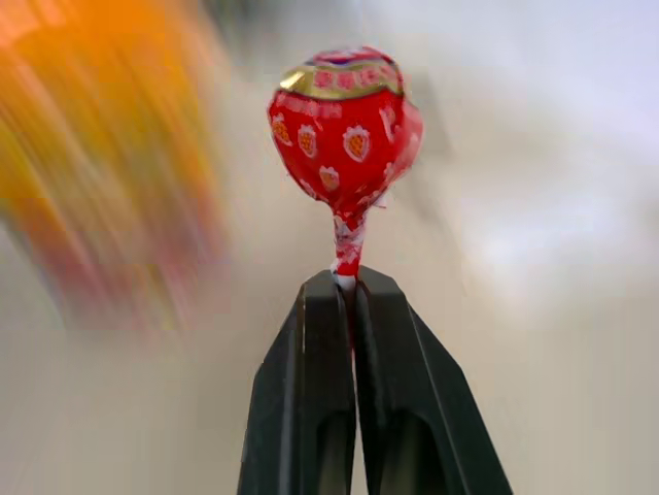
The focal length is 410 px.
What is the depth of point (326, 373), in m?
0.062
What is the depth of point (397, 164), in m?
0.079
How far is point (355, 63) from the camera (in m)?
0.080
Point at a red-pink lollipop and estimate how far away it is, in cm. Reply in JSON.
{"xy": [344, 124], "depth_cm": 7.4}
